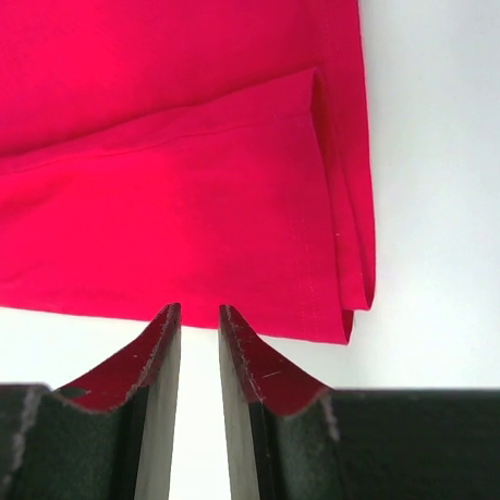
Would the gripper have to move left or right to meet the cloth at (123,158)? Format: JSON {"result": "left"}
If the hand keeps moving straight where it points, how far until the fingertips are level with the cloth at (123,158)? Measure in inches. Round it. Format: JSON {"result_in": 4}
